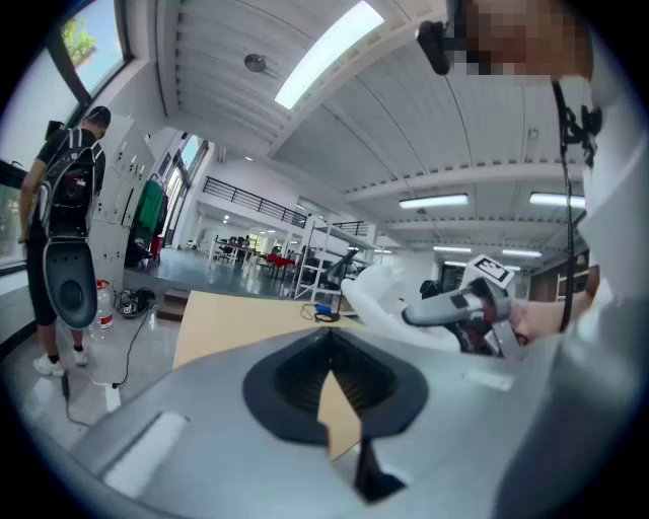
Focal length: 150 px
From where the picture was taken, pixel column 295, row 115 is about 140 cm away.
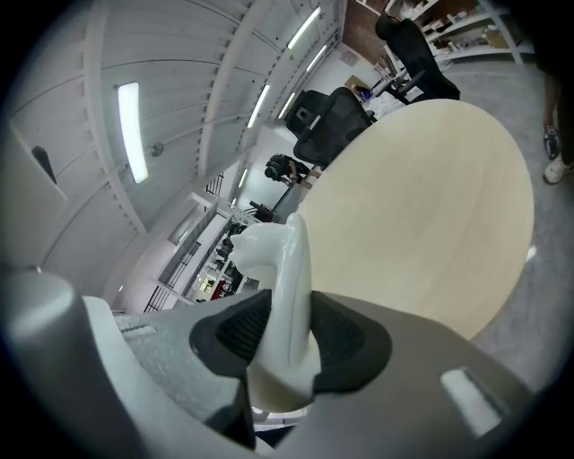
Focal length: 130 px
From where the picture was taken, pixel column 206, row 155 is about 246 cm away.
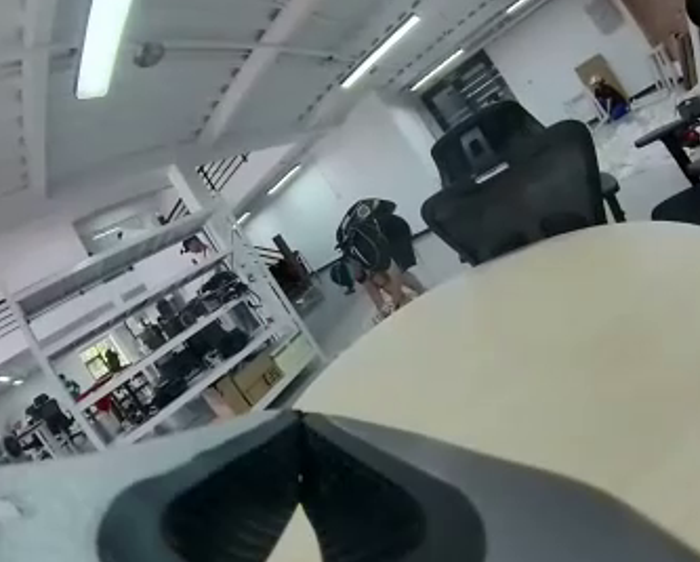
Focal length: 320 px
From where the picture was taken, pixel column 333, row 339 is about 344 cm away.
